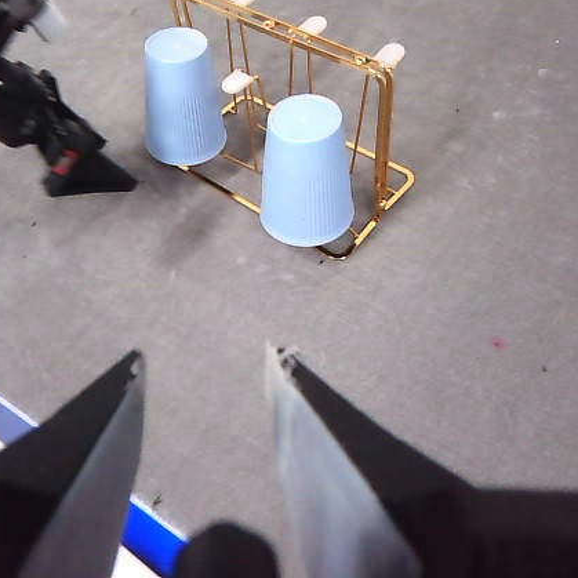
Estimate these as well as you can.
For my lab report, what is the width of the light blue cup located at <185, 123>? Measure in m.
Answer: 0.062 meters
